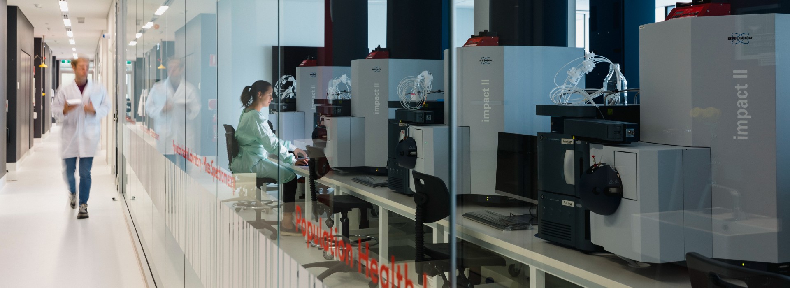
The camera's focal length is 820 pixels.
<question>Estimate the camera's range to the keyboard at (498, 220). Use cm. No need to be exact. Write numbers in words.</question>
<answer>Four hundred sixteen centimetres.</answer>
<question>Can you tell how far the computer monitor at (517, 166) is from the camera in cm? No need to be exact. Write numbers in words.</question>
<answer>Four hundred sixty-eight centimetres.</answer>
<question>What's the camera depth reading for the surface at (767, 152) in cm? No need to be exact. Write numbers in words.</question>
<answer>Three hundred eighty-four centimetres.</answer>
<question>what is distance of the surface at (770, 247) to the camera
Use cm. No need to be exact. Write numbers in words.</question>
<answer>Three hundred sixty-eight centimetres.</answer>
<question>what is distance between the keyboard at (498, 220) and the computer monitor at (517, 166)
Use cm. No need to be exact. Write numbers in words.</question>
<answer>Sixty-one centimetres.</answer>
<question>Give me the range from the camera to the surface at (756, 116). Use cm. No need to be exact. Write numbers in words.</question>
<answer>Three hundred ninety-seven centimetres.</answer>
<question>I need to know: is the surface at (764, 152) over 900 centimetres from the camera? True or false?</question>
<answer>False.</answer>
